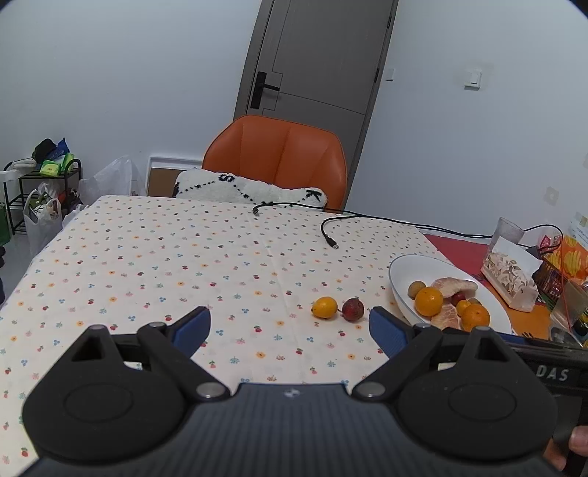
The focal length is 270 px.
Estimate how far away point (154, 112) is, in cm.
136.6
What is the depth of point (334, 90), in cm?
155.6
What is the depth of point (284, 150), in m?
0.911
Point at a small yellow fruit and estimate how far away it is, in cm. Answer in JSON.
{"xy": [324, 307], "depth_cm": 28.9}
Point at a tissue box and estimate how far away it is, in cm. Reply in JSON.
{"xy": [512, 282], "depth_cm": 40.7}
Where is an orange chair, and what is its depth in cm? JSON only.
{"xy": [279, 161], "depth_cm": 92.0}
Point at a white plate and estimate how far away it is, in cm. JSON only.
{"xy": [404, 267], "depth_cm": 38.1}
